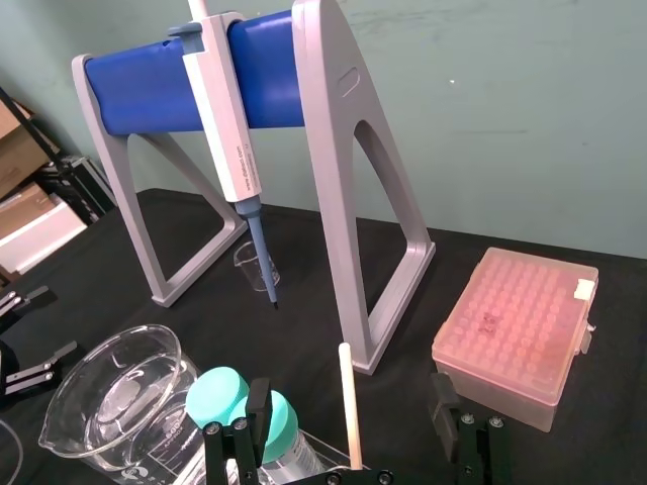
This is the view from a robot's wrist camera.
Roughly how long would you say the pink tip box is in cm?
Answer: 12.3
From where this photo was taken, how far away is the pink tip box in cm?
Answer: 27.9
